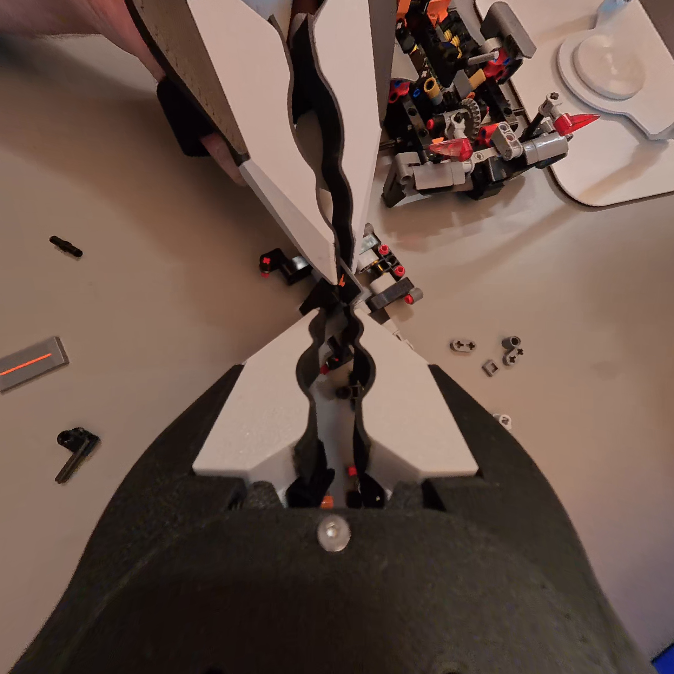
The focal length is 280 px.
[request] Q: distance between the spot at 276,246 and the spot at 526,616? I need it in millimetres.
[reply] around 182 mm
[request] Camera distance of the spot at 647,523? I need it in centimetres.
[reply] around 16.9 cm
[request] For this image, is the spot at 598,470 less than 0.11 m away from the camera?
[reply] no
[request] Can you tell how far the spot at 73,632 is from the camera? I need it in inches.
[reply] around 1.6 in
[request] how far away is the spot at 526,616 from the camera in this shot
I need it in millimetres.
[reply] around 41 mm
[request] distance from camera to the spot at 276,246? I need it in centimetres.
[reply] around 17.9 cm
